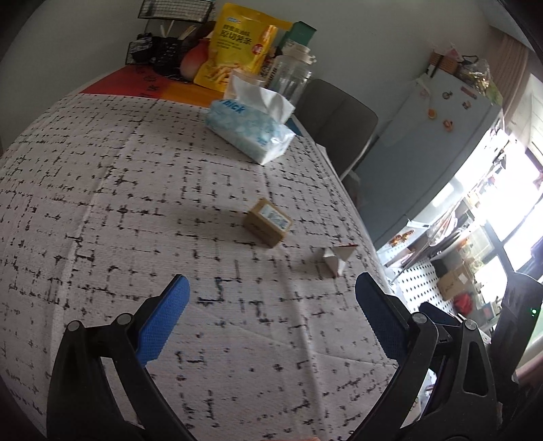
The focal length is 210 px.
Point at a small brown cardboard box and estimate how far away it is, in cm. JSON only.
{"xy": [268, 222], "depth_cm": 21.9}
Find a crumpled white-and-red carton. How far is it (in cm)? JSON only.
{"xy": [335, 259], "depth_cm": 24.8}
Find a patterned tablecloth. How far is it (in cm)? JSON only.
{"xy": [119, 203], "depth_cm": 18.1}
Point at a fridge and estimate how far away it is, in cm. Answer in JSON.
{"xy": [434, 136], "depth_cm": 78.7}
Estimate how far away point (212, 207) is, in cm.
23.7
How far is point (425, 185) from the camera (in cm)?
86.4
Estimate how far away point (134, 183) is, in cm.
20.6
